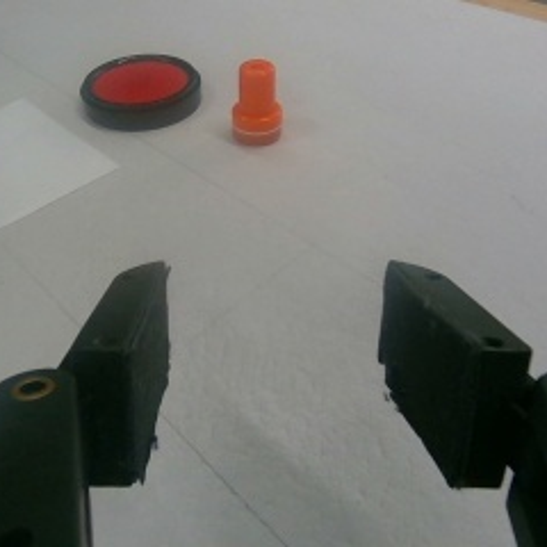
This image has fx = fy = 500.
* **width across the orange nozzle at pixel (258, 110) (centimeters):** 1.8
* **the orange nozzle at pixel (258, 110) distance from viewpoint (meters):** 0.247
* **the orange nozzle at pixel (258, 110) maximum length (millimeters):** 40
